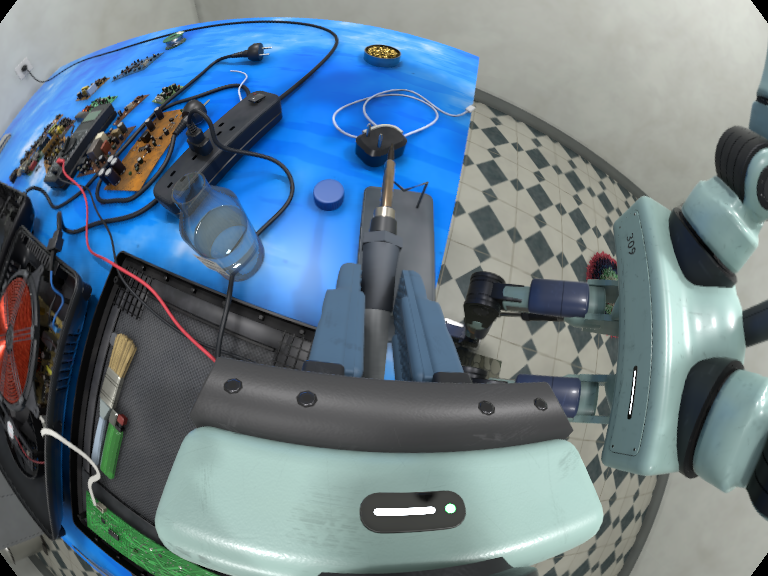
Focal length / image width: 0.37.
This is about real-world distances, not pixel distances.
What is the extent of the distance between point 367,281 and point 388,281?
11 mm

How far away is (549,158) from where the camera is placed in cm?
137.0

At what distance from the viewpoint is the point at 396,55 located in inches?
13.68

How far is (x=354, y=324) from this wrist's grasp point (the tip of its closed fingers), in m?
0.055

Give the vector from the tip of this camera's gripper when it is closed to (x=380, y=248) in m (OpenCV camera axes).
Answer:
(0.002, -0.022, -0.002)

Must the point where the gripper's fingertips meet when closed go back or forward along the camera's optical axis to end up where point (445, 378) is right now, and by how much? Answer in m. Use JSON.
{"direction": "back", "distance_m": 0.072}

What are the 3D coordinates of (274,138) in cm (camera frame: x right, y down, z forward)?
(-12.7, -17.3, 27.7)

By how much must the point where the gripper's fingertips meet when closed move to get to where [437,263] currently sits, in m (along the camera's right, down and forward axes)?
(0.053, -0.023, 0.103)

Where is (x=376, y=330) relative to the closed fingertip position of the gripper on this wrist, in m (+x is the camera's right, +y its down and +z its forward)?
(0.000, 0.021, -0.011)

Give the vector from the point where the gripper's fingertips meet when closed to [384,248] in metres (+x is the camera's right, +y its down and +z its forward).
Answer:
(0.004, -0.022, -0.002)

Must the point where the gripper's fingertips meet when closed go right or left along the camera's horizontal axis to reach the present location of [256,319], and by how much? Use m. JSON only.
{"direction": "left", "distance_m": 0.100}

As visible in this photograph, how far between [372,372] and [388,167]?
0.128 meters

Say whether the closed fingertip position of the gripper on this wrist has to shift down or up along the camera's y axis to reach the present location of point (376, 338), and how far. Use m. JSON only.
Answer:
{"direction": "down", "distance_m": 0.025}

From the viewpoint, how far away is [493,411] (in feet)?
0.202

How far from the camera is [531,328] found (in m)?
1.020

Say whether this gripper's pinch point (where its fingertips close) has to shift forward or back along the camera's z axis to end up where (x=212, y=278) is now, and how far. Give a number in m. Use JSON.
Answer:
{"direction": "forward", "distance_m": 0.069}

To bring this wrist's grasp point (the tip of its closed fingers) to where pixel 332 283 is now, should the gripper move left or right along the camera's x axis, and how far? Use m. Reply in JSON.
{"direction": "left", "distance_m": 0.041}

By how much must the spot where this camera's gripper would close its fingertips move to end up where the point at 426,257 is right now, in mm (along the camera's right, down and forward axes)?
(42, -28, 97)

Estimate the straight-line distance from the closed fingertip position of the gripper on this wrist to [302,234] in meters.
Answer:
0.127
